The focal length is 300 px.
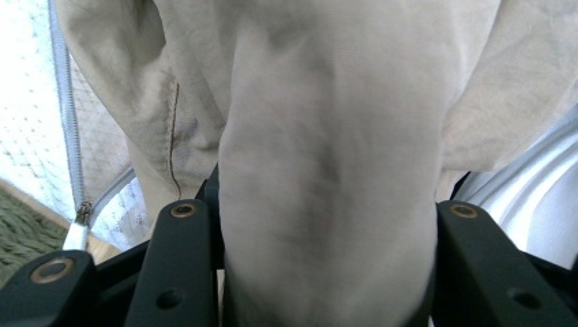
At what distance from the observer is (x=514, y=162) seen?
0.822 feet

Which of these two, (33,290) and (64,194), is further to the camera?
(64,194)

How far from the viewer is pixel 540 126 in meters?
0.095

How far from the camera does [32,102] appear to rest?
16.9cm

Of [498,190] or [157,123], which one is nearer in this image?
[157,123]

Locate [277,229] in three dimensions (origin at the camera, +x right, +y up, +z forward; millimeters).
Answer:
(-3, -14, 64)

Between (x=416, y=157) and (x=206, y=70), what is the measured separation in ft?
0.210

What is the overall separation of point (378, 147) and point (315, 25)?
28 millimetres

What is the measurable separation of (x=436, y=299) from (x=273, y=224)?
43 mm

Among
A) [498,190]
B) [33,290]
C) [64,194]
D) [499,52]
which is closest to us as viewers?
[33,290]

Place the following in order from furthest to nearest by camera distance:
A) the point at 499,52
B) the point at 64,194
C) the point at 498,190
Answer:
1. the point at 498,190
2. the point at 64,194
3. the point at 499,52

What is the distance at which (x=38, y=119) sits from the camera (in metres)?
0.169

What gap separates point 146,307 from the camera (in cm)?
4.9

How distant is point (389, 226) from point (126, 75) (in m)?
0.094

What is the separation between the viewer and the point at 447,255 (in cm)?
6.6

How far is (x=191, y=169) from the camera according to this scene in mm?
116

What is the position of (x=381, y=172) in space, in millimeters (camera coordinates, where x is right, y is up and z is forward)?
(19, -2, 61)

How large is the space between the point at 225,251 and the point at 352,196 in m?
0.034

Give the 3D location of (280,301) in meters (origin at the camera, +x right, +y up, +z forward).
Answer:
(-0.002, -0.029, 0.062)

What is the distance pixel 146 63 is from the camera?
0.330 feet

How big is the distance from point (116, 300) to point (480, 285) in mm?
73

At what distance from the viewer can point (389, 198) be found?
61 millimetres

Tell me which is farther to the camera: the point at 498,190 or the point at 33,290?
the point at 498,190
